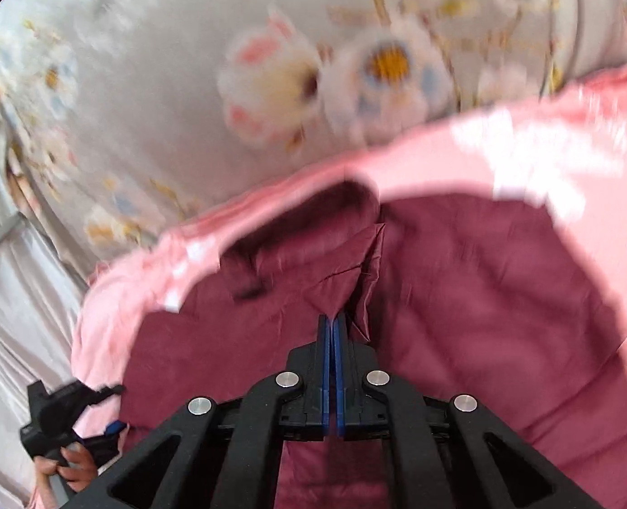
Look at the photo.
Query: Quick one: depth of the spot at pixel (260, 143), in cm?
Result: 42.8 cm
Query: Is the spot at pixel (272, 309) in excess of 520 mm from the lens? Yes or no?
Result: no
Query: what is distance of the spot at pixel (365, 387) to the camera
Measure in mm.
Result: 72 mm
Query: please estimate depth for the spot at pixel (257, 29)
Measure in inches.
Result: 11.0 in
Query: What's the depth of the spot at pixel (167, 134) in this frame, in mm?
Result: 404 mm
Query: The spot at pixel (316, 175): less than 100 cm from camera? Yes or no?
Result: yes
